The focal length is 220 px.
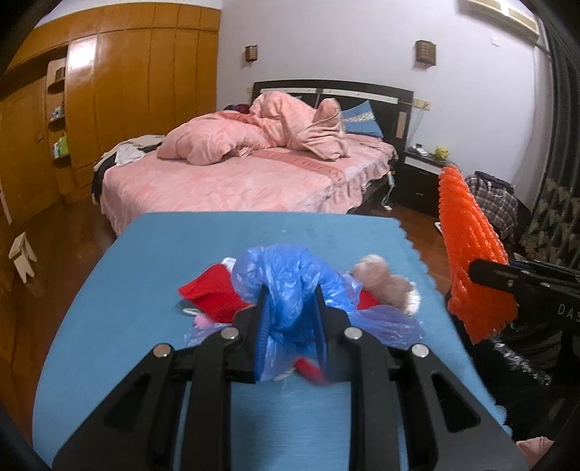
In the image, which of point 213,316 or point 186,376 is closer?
point 186,376

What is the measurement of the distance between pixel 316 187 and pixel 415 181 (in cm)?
126.2

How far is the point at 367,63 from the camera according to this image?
1.61 metres

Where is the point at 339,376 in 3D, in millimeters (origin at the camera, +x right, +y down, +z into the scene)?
(17, 48, 65)

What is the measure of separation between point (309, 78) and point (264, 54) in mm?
803

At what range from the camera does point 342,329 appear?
82mm

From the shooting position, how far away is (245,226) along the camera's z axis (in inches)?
16.39

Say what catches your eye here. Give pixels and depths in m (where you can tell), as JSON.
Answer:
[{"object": "wooden wardrobe", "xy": [120, 91]}, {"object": "pink bed", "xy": [247, 178], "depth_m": 0.773}, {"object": "blue table", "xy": [138, 319], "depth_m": 0.224}, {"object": "nightstand", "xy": [421, 178], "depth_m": 1.554}, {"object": "crumpled blue plastic bag", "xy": [290, 275], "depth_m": 0.121}]

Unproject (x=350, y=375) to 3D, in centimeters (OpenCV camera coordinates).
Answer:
(2.0, 4.7, 6.4)

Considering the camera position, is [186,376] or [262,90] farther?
[262,90]

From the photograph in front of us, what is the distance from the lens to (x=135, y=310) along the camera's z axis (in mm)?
234

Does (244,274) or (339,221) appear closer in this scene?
(244,274)

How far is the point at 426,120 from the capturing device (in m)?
1.58

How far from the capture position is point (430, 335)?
226 mm

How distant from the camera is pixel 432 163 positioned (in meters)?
1.45

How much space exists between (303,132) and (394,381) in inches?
43.19

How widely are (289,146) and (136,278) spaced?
1.09m

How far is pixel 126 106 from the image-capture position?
183.1 centimetres
